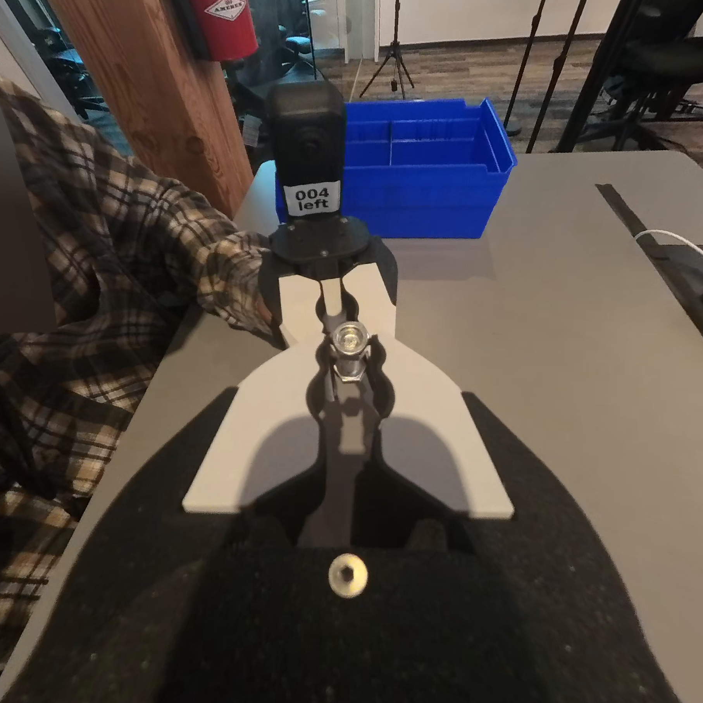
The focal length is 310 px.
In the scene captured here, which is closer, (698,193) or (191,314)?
(191,314)

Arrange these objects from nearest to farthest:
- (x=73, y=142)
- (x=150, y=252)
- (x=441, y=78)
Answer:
(x=73, y=142)
(x=150, y=252)
(x=441, y=78)

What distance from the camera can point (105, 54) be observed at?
0.53 metres

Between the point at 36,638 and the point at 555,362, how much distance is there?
0.48m

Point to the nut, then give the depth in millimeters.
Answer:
(350, 376), 162 millimeters

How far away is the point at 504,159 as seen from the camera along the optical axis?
0.39m

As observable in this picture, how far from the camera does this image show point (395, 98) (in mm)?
2966

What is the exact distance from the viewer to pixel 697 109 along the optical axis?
2428mm

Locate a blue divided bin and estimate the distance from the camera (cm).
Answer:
(421, 201), 39.9 cm

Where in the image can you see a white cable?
(667, 233)

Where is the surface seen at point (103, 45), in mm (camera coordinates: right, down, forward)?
(-406, -499, 524)

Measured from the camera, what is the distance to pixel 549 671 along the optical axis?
39 millimetres

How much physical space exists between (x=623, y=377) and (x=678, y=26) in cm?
270.9

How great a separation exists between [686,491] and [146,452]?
0.46 metres

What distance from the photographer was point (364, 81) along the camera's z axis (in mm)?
3254

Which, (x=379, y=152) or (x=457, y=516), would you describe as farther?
(x=379, y=152)

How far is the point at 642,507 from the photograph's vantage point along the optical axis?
0.24 m

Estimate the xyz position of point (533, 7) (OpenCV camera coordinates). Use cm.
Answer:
(197.3, -373.6, 351.7)

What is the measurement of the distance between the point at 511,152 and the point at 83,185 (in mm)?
457

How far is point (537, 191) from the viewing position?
51.1 cm
